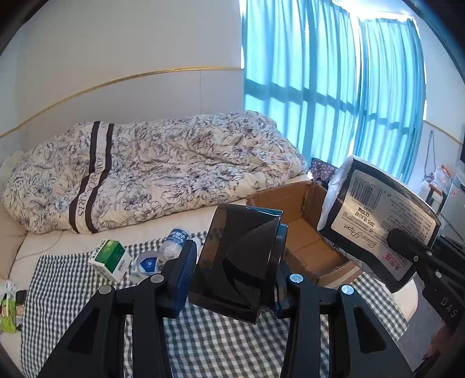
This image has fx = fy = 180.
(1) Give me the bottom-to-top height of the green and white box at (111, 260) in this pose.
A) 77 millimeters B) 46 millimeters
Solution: A)
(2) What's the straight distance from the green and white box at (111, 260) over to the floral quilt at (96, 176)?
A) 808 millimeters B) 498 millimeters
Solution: B)
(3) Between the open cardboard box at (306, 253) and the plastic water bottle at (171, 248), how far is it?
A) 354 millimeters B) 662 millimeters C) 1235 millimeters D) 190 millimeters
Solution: A)
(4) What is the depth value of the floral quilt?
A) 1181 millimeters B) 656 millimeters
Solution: B)
